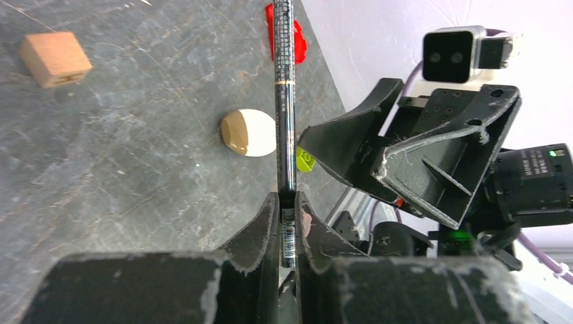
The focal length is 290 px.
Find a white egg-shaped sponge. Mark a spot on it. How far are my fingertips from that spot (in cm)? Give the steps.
Where the fingertips would meet: at (287, 199), depth ≈ 14.9 cm
White egg-shaped sponge: at (247, 125), depth ≈ 35.7 cm
Ahead = object depth − fingertip depth = 35.7 − 14.9 = 20.8 cm
Right of the fingertips ≈ -5.1 cm
Down from the fingertips ≈ -6.5 cm
Distance = √(ahead² + right² + down²) = √(20.8² + (-5.1)² + (-6.5)²) = 22.4 cm
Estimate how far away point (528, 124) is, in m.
0.518
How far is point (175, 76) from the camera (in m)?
0.320
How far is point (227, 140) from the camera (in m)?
0.344
